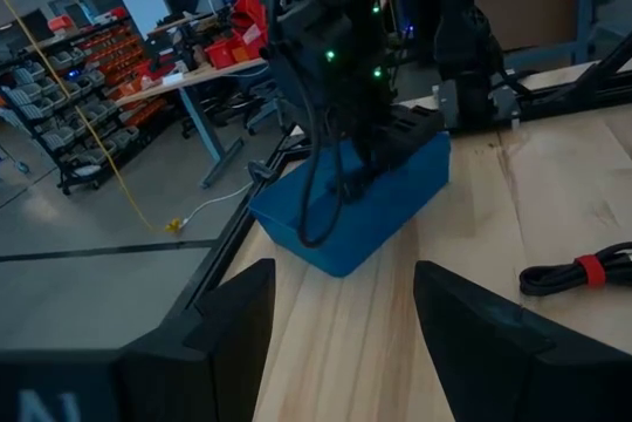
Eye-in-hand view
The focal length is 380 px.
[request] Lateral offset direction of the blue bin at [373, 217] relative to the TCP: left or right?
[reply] Right.
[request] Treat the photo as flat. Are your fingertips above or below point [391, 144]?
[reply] Below.
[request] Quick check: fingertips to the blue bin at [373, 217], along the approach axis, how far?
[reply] 13.3 inches.
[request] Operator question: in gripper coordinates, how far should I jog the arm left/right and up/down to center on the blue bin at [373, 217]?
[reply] Right by 2.3 inches / down by 4.2 inches.
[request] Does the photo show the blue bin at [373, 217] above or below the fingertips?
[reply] Above.
